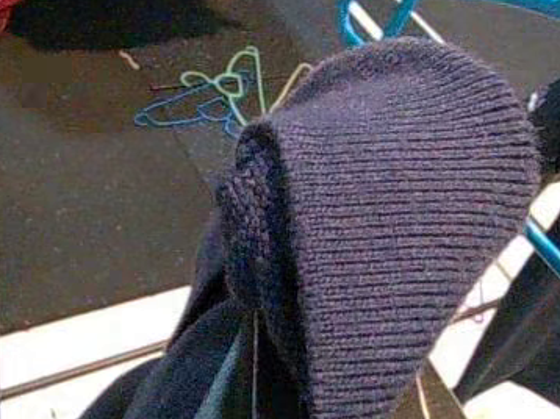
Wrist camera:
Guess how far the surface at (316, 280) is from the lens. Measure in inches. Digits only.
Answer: 2.7
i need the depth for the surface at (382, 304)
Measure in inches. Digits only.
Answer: 2.7
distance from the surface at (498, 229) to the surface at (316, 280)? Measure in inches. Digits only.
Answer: 0.9
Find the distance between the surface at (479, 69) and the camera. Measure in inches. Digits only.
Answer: 3.5
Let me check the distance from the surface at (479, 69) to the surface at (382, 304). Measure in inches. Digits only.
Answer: 1.6
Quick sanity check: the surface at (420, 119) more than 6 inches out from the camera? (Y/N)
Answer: N
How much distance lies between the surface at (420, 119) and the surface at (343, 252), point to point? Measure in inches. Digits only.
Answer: 0.9
